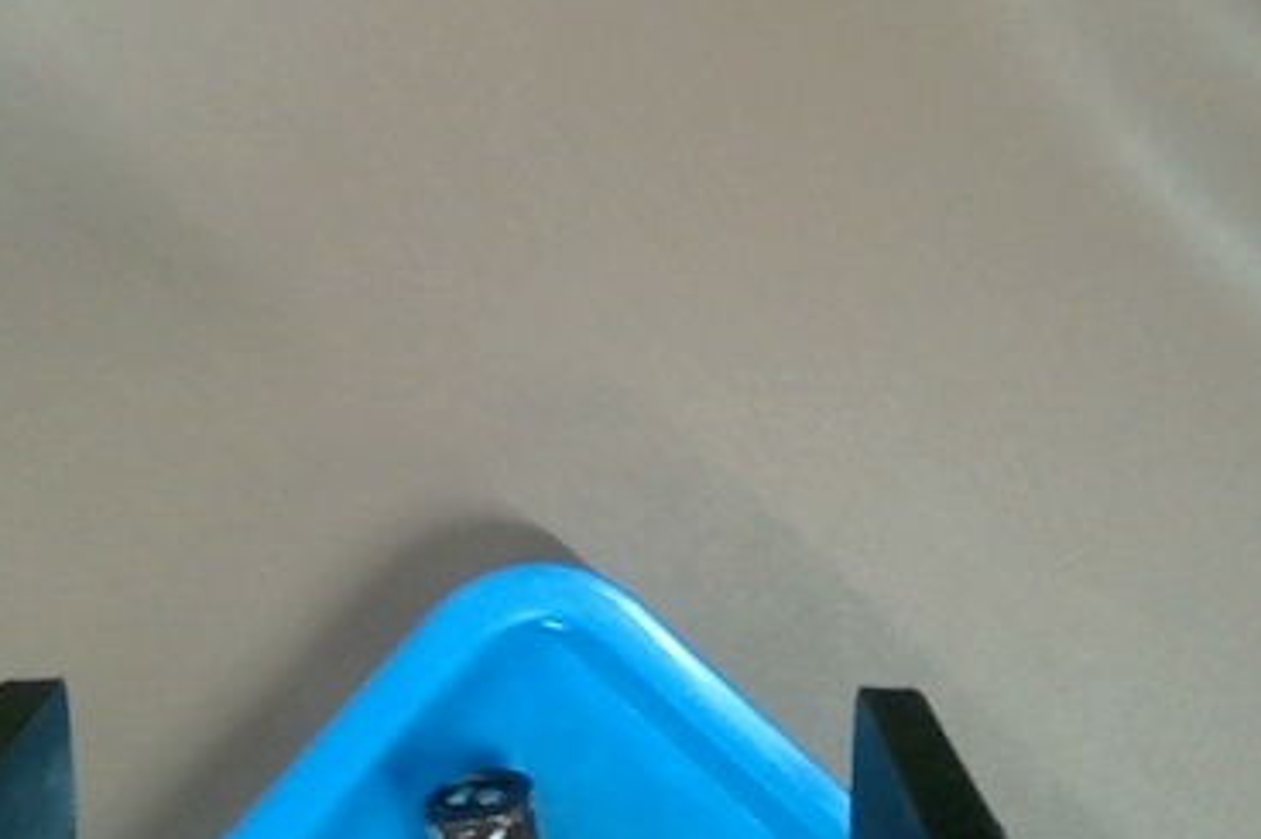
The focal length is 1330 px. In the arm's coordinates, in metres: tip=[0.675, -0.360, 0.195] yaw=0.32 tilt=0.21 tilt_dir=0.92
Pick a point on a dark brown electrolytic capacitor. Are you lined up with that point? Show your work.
Dark brown electrolytic capacitor: pixel (484, 809)
Spot straight below the gripper: (384, 512)
Error right in the picture ≈ 0.022 m
Error up in the picture ≈ -0.070 m
Picture right, in the arm's axes = (cos(yaw), sin(yaw)) = (cos(0.32), sin(0.32)) = (0.949, 0.315)
Picture up, in the arm's axes = (-sin(yaw), cos(yaw)) = (-0.315, 0.949)
Move = error right * picture right + error up * picture up = 0.022 * (0.949, 0.315) + (-0.070) * (-0.315, 0.949) = (0.043, -0.060) m
Target = tip + move = (0.675, -0.360) + (0.043, -0.060) = (0.718, -0.420) m
Distance to move = sqrt(0.043^2 + (-0.060)^2) = 0.074 m
Lined up (within 0.02 m)? 0.074 >= 0.02, so no
